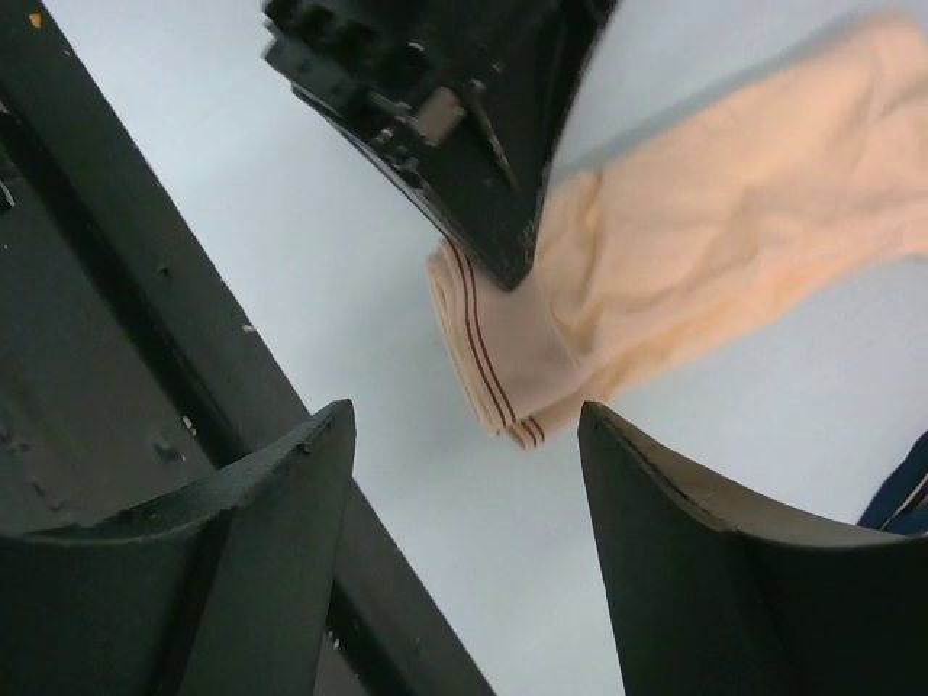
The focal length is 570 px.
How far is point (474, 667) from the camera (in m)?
0.24
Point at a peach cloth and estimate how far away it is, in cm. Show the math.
Location: (788, 189)
Edges: (656, 138), (752, 329)
Size in pixels = sqrt((752 - 656)^2 + (329 - 138)^2) = 214 px
Real size ≈ 8.6 cm
Depth = focal length * real size / size in pixels = 570 * 8.6 / 214 = 22.9 cm
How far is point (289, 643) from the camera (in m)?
0.10
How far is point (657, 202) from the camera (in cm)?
22.2
